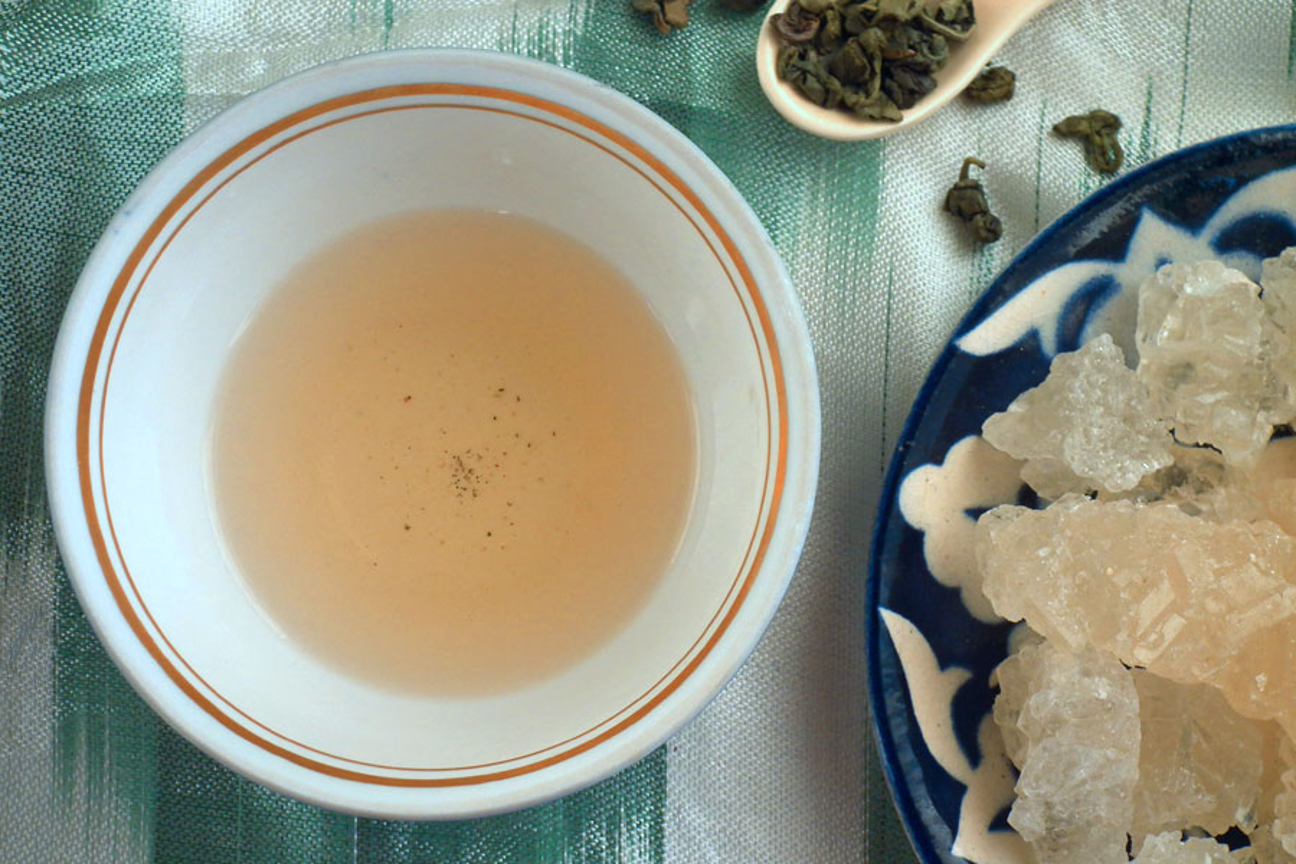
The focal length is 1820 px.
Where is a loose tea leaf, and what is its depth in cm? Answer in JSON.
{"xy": [972, 205], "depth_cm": 28.8}
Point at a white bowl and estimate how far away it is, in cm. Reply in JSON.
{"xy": [231, 270], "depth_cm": 27.0}
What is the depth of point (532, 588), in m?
0.282
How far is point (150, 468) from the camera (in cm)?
26.3
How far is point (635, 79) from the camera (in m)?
0.291
